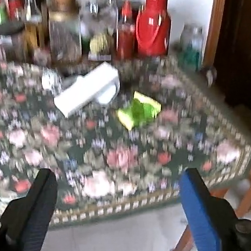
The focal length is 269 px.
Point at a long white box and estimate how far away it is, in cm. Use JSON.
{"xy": [87, 89], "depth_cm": 59.8}
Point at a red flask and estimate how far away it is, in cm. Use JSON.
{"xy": [152, 27], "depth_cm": 74.5}
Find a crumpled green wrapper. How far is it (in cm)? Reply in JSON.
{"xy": [138, 111], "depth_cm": 57.5}
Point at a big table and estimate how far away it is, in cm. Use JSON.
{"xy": [14, 140], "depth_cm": 51.1}
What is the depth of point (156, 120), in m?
0.571
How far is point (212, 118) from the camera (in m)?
0.580
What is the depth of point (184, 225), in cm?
110.0
